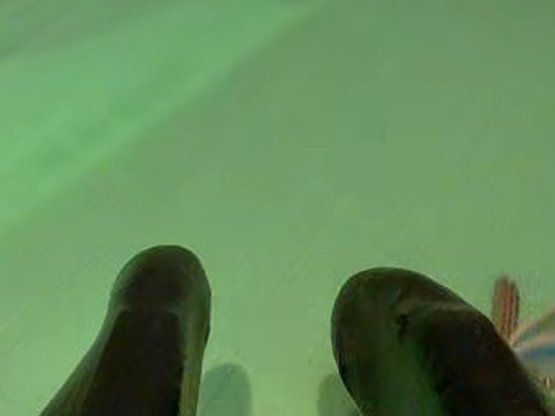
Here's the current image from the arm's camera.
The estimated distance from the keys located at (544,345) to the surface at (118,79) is 0.192 m.
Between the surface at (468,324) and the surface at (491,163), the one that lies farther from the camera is the surface at (491,163).
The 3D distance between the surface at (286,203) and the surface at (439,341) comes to 0.151 m.
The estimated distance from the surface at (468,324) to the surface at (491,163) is 0.172 m.
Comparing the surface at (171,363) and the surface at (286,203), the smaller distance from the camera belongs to the surface at (171,363).
